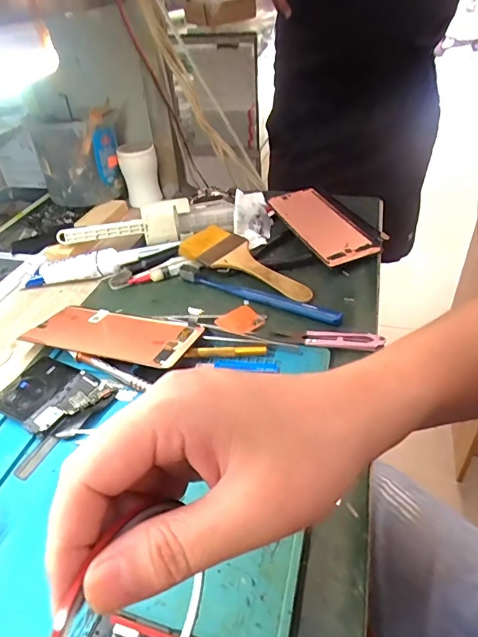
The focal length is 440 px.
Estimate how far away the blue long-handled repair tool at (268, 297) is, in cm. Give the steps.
Edges: (179, 271), (341, 321)
Real size across the view ≈ 17.5 cm
Apparent size = √((341 - 179)² + (321 - 271)²) = 170 px
Depth = focal length · real size / apparent size = 440 · 17.5 / 170 = 45.3 cm
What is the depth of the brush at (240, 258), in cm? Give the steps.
Edges: (181, 241), (312, 292)
Real size across the view ≈ 15.8 cm
Apparent size = √((312 - 181)² + (292 - 241)²) = 141 px
Depth = focal length · real size / apparent size = 440 · 15.8 / 141 = 49.3 cm
